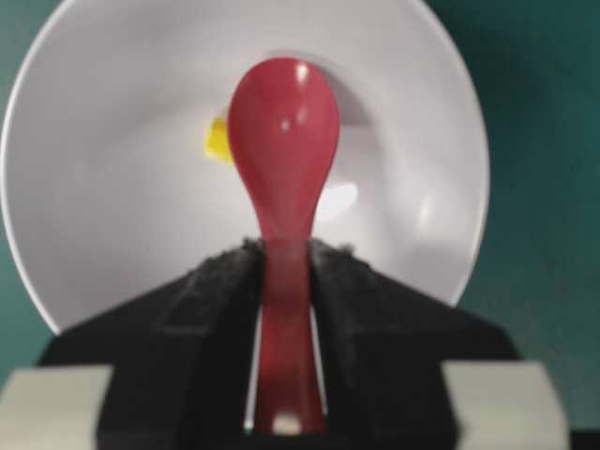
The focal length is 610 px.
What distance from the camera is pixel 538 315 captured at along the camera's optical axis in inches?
9.96

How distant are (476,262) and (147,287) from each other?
13.6 cm

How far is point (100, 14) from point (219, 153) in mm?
66

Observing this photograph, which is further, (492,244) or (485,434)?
(492,244)

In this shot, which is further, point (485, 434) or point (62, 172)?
point (62, 172)

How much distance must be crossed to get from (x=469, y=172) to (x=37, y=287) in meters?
0.151

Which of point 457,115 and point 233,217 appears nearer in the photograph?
point 457,115

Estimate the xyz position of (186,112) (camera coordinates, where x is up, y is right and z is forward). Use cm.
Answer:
(5.0, -4.5, 25.0)

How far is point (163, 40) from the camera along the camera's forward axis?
0.744 ft

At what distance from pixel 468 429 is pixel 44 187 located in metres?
0.192

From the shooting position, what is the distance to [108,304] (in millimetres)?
230

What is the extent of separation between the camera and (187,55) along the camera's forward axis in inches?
9.23

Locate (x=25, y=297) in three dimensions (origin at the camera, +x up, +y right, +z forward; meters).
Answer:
(-0.030, -0.128, 0.287)

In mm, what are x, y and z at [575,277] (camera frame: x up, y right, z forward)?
(-18, 114, 250)

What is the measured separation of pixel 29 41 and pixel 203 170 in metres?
0.103

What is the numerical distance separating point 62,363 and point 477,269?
207 millimetres

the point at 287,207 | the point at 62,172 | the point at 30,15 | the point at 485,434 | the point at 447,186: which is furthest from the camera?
the point at 30,15

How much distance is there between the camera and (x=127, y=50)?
0.738 feet

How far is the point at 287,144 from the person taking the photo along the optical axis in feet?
0.589

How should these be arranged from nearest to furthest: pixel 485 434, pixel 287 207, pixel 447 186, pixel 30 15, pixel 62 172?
pixel 485 434 → pixel 287 207 → pixel 447 186 → pixel 62 172 → pixel 30 15

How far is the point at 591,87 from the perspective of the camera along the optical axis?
0.242 metres

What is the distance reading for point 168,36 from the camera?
0.226 m

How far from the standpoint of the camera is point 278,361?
146 millimetres
